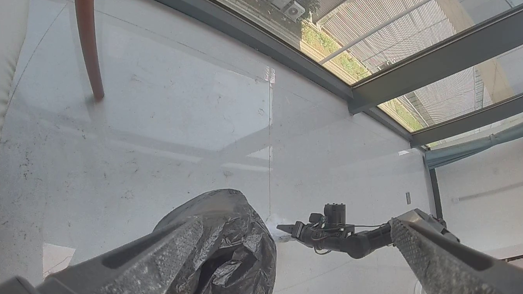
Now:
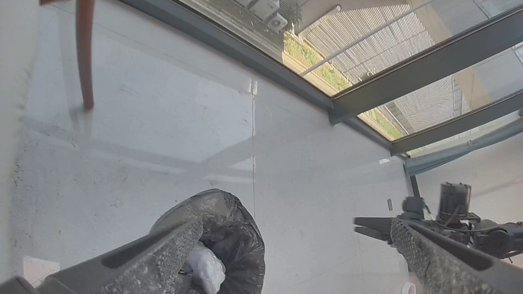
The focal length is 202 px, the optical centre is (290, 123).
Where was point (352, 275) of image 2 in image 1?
[366, 269]
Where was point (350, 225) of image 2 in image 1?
[366, 218]
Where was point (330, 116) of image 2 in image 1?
[350, 105]
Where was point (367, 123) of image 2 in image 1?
[387, 113]
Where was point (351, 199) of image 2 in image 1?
[369, 192]
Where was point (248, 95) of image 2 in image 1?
[265, 84]
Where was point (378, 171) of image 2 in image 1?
[397, 163]
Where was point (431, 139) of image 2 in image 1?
[452, 132]
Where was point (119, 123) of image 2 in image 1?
[131, 113]
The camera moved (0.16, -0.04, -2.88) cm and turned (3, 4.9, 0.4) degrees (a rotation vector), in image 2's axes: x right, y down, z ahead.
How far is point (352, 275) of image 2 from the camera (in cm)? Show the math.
Match in image 1: (366, 269)
Lens distortion: too large to triangulate
Depth: about 94.9 cm
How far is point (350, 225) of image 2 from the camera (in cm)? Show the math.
Match in image 1: (366, 218)
Lens distortion: too large to triangulate
Depth: about 109.8 cm
